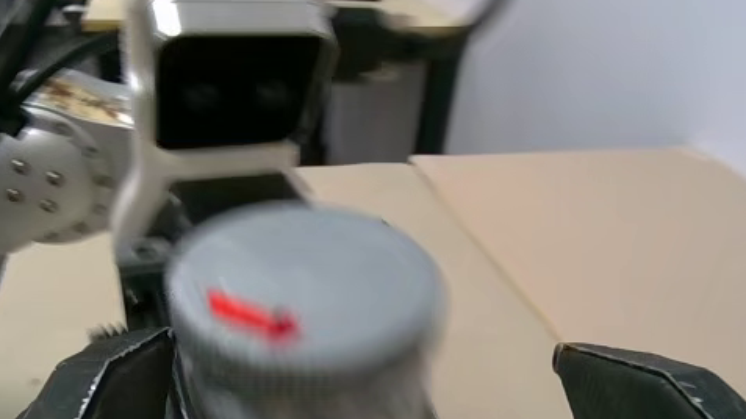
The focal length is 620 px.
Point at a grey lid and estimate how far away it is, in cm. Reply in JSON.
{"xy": [357, 286], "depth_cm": 9.9}
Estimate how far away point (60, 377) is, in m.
0.07
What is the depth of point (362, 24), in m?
0.15
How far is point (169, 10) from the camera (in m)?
0.13
